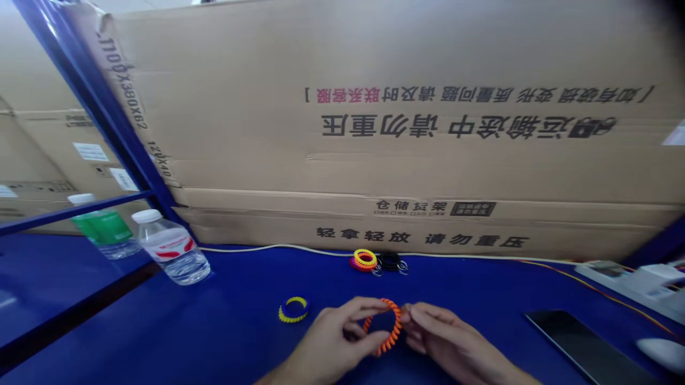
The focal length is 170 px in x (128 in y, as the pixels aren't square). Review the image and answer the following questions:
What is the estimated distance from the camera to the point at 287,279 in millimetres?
434

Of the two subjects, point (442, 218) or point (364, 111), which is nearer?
point (364, 111)

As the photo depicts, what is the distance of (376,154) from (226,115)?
0.287 m

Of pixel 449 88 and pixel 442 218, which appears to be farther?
pixel 442 218

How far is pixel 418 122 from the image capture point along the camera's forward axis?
27.0 centimetres

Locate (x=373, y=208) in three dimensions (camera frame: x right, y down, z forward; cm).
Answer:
(6.8, 4.0, 36.1)

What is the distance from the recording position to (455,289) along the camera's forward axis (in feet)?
1.372

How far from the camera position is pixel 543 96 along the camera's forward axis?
25.0cm

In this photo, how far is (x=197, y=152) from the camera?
33.6 centimetres

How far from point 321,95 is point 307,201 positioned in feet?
0.823

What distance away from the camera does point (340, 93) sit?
0.862ft

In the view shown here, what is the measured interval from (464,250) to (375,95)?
50.2 centimetres

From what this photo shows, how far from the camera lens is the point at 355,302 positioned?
0.233 metres

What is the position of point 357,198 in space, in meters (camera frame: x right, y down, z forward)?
(0.033, 0.014, 0.349)

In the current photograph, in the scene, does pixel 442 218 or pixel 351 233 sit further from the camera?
pixel 351 233

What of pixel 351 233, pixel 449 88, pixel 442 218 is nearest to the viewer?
pixel 449 88

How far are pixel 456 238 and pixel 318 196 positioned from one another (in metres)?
0.360

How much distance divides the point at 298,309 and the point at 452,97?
52.6 centimetres

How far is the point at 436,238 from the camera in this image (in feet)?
1.351

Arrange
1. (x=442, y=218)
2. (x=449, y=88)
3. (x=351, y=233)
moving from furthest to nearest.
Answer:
(x=351, y=233) > (x=442, y=218) > (x=449, y=88)

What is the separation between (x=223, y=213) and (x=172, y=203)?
0.145m

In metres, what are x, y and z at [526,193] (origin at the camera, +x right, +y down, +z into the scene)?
(0.369, -0.001, 0.336)

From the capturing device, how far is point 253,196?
1.186ft
